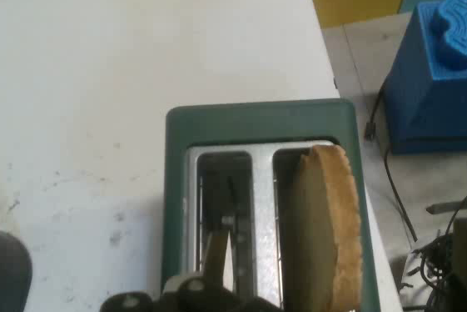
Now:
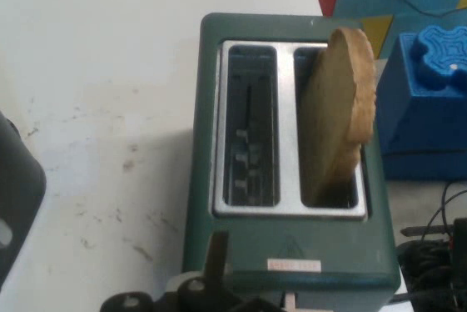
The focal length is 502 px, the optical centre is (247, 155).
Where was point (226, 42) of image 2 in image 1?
[193, 150]
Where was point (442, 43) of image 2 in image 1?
[465, 16]
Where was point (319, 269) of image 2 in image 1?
out of view
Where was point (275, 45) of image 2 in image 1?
[250, 149]
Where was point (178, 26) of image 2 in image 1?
[160, 60]
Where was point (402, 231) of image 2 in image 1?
[427, 209]
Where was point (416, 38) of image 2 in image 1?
[436, 11]
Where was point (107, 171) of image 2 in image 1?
[94, 246]
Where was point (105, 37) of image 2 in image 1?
[81, 81]
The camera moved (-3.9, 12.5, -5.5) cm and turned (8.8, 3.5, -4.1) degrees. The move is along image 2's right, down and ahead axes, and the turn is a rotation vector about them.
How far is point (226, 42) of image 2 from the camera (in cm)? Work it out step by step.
In image 1: (193, 150)
Lens distortion: small
With the camera's turn undone = (193, 150) rotated by (-8.8, -3.5, 4.1) degrees = (159, 223)
Disparity in y = 223 - 42 = 181 px
Pixels from centre = 223 - 155 = 68 px
Depth = (focal length * move down - pixels from centre * move ahead) / disparity = (502 * 12.5 - 68 * (-5.5)) / 181 = (6275 - (-374)) / 181 = 6649 / 181 = 36.7 cm
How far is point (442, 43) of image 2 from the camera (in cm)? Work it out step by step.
In image 1: (465, 16)
Lens distortion: small
With the camera's turn undone = (465, 16) rotated by (-8.8, -3.5, 4.1) degrees = (430, 112)
Disparity in y = 112 - 43 = 69 px
Pixels from centre = 112 - 155 = -43 px
Depth = (focal length * move down - pixels from centre * move ahead) / disparity = (502 * 12.5 - (-43) * (-5.5)) / 69 = (6275 - 236.5) / 69 = 6038.5 / 69 = 87.5 cm
